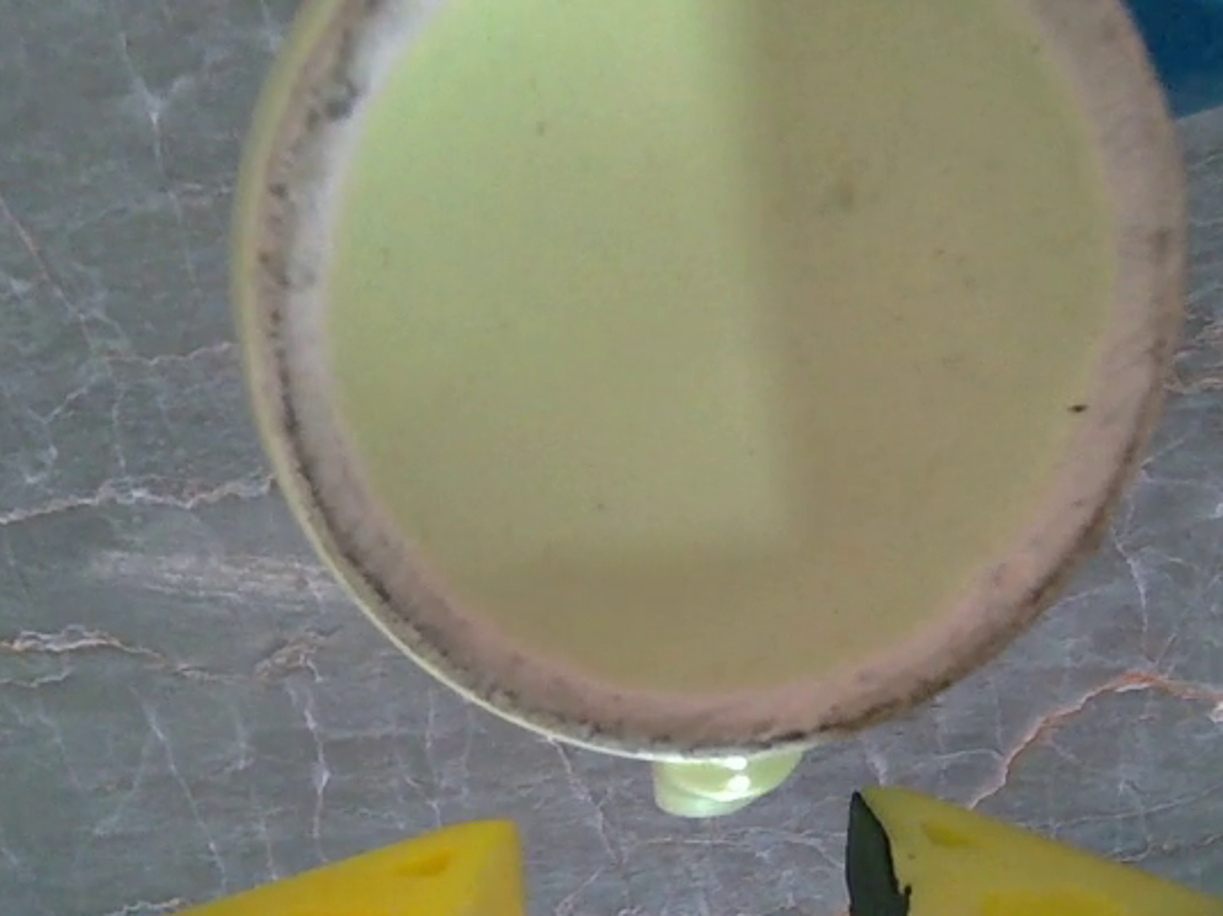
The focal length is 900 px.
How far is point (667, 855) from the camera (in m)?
0.187
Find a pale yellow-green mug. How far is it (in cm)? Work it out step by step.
Position in the image: (711, 308)
Endpoints: (250, 384), (1160, 384)
Apparent span = 1160 - 250 = 910 px
Actual span: about 5.6 cm
Depth = focal length * actual span / apparent span = 900 * 5.6 / 910 = 5.5 cm
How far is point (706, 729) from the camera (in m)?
0.061
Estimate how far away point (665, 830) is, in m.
0.185
